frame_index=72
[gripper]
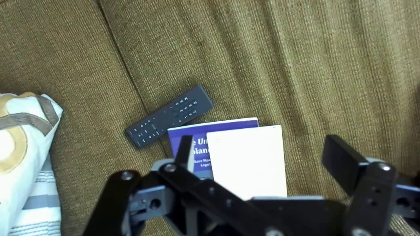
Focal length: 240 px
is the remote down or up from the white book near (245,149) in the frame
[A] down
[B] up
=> B
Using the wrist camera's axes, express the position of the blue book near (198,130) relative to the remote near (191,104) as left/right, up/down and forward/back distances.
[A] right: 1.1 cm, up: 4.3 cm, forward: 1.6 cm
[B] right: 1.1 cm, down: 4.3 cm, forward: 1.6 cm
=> B
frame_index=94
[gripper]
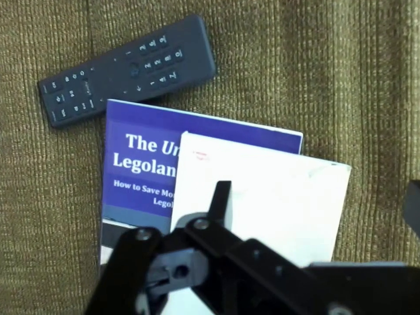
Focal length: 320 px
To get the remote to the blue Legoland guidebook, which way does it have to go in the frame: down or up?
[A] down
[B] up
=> A
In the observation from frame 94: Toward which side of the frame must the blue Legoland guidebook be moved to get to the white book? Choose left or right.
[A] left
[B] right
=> B
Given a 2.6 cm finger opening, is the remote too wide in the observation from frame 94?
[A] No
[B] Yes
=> B
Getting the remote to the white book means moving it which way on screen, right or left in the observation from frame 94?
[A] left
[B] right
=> B
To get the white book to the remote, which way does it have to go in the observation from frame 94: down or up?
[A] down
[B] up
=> B
